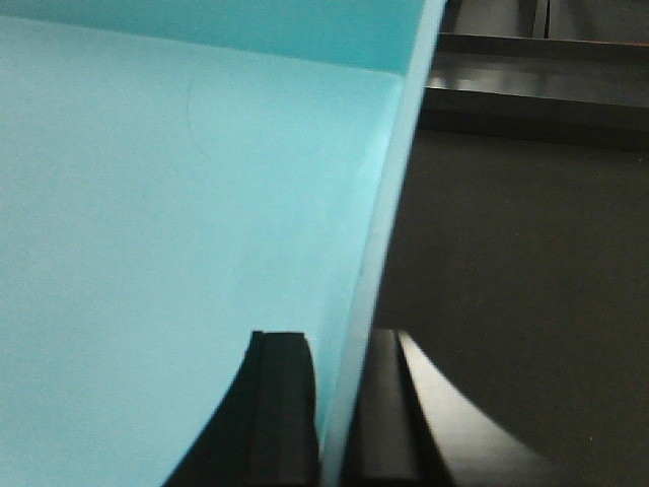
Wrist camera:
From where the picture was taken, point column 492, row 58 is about 38 inches away.
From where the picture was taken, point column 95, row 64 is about 9 inches away.
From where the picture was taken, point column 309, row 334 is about 7 inches away.
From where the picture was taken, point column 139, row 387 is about 7 inches away.
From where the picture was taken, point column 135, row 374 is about 7 inches away.
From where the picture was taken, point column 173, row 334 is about 7 inches away.
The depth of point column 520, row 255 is 25 inches.
